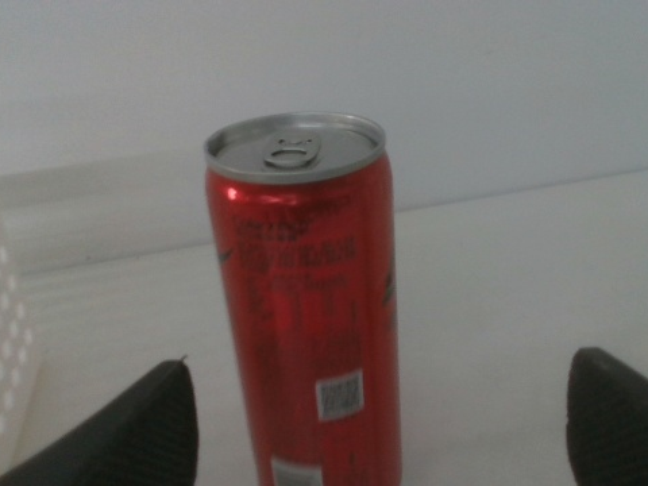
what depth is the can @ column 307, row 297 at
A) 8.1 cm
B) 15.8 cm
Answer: B)
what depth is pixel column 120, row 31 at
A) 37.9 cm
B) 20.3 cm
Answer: A)
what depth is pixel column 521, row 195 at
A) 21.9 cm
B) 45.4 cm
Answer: B)
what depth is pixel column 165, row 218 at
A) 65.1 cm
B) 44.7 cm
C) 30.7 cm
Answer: B)
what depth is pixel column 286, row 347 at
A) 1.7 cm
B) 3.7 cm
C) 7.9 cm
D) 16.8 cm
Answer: D)
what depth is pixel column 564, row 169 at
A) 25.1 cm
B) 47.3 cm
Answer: B)
